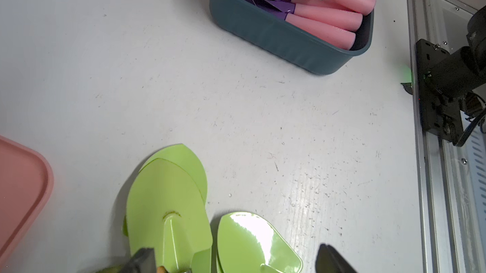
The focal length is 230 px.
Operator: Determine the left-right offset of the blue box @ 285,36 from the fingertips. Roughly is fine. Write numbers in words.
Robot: right seven centimetres
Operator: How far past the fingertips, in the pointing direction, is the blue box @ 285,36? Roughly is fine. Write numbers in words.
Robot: twenty-six centimetres
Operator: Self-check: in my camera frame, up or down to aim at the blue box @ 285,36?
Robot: up
